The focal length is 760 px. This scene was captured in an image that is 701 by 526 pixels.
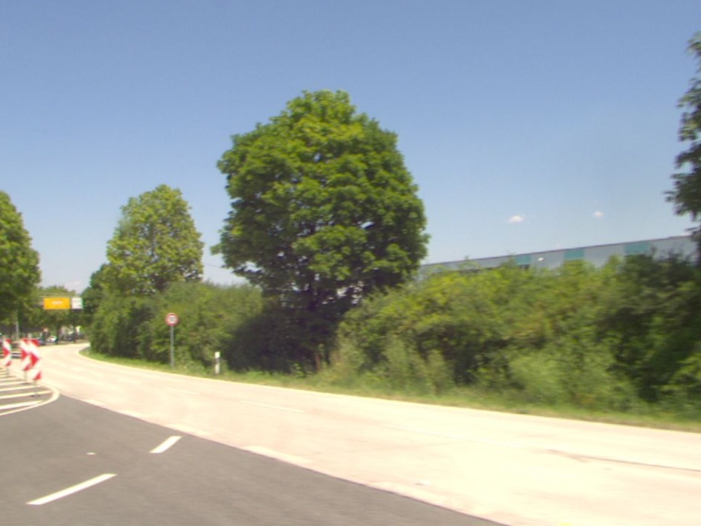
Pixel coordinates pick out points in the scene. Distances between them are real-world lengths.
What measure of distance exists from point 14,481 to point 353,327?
73.4ft

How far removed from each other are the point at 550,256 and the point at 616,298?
47233 mm

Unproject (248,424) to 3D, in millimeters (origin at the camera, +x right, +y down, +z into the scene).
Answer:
(-1805, 2737, 13092)

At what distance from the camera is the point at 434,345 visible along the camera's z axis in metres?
24.1

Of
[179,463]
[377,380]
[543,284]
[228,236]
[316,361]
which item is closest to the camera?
[179,463]

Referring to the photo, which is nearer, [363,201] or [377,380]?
[377,380]

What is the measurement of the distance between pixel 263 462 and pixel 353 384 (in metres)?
14.6

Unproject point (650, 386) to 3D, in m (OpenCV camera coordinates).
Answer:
(6.64, 2.67, 17.29)

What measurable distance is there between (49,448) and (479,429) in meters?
7.09

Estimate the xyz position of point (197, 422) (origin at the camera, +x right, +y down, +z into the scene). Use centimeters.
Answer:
(-274, 273, 1317)

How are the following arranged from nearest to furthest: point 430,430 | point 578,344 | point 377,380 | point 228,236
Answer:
point 430,430, point 578,344, point 377,380, point 228,236

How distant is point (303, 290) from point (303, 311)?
172 inches

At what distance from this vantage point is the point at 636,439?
39.0ft

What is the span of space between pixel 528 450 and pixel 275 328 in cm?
2579

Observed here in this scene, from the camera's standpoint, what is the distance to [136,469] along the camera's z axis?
8.45 meters

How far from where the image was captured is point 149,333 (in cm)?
5013

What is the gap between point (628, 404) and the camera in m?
17.2

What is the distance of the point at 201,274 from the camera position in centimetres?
5468

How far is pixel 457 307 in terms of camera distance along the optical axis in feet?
75.7

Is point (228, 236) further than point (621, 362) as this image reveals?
Yes

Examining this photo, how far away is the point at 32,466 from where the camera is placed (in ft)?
27.9

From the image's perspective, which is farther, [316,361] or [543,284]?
[316,361]

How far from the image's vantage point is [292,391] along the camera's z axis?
23.2 meters
